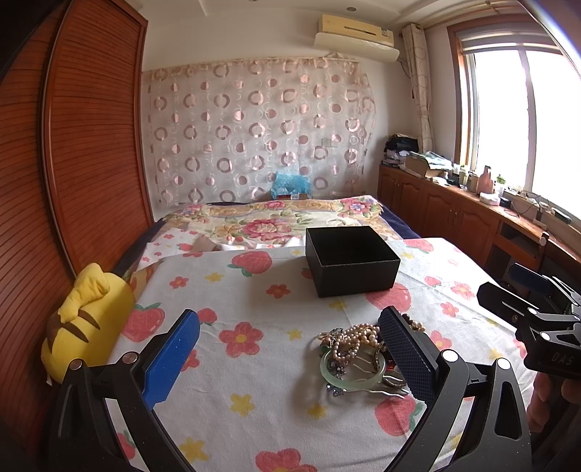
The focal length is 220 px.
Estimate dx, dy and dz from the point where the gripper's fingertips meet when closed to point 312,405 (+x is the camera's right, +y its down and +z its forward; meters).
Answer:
(0.023, 0.123, 0.050)

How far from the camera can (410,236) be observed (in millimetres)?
1127

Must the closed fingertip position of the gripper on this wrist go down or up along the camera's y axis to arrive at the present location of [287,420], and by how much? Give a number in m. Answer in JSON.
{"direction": "down", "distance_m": 0.132}

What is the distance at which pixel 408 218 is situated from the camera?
6.031 ft

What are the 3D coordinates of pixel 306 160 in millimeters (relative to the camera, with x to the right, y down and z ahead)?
(159, -858, 2113)

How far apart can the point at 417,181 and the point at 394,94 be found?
1118mm

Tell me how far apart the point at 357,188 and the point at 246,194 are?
3.771ft

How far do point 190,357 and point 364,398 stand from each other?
0.664 feet

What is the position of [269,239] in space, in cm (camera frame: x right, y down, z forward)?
(-10.4, -3.4, 110.2)

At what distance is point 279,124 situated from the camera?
1.90 m

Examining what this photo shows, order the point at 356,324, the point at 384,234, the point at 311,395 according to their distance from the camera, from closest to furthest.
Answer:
1. the point at 311,395
2. the point at 356,324
3. the point at 384,234

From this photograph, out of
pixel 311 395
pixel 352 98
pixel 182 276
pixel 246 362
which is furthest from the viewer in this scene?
pixel 352 98

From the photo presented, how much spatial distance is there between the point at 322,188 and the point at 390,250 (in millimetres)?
1982

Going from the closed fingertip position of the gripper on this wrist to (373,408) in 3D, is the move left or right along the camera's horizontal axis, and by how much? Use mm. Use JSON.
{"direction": "right", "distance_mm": 85}

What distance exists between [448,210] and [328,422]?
166.9 cm

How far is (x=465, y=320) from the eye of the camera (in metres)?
0.26

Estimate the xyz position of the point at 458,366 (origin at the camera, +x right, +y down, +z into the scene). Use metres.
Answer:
(0.059, 0.042, 0.054)

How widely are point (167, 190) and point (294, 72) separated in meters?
1.72

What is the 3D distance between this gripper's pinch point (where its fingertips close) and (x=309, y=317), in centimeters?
17.6

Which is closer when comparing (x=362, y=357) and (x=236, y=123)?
(x=362, y=357)

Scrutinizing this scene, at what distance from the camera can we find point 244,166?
2.03 metres

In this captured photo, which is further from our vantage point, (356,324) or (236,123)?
(236,123)

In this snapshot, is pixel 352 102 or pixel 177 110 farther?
pixel 352 102

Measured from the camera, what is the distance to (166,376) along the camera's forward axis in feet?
0.22

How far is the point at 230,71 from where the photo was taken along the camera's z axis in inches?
61.41

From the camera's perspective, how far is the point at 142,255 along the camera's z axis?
77.4 centimetres

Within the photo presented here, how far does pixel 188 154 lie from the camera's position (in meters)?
1.87
